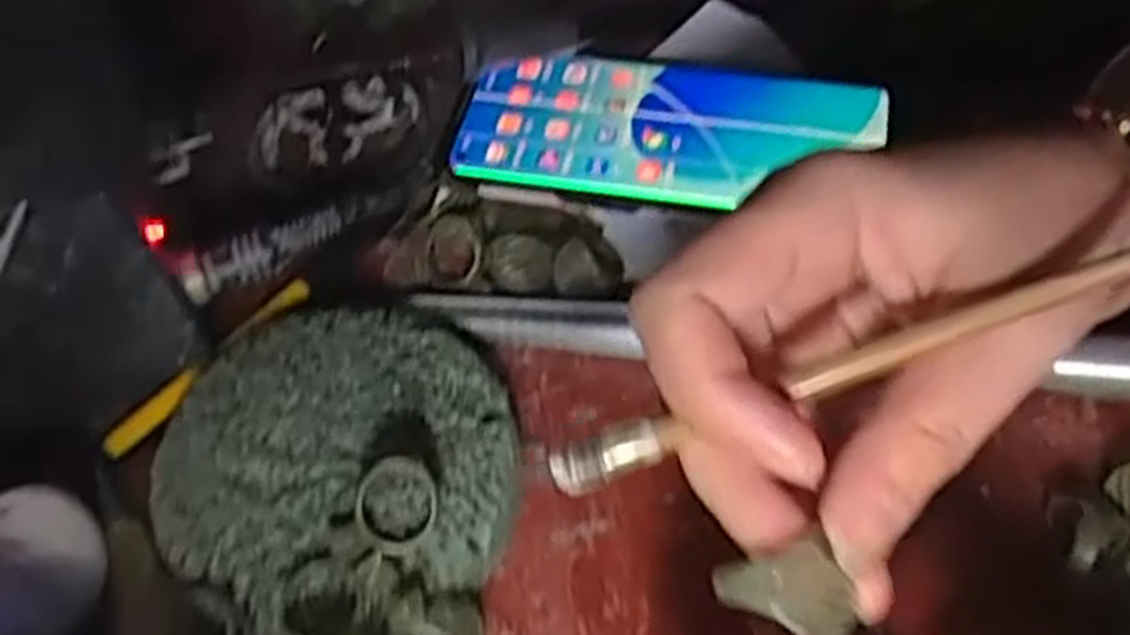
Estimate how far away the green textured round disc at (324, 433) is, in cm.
31.8
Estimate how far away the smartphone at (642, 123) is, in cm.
39.6
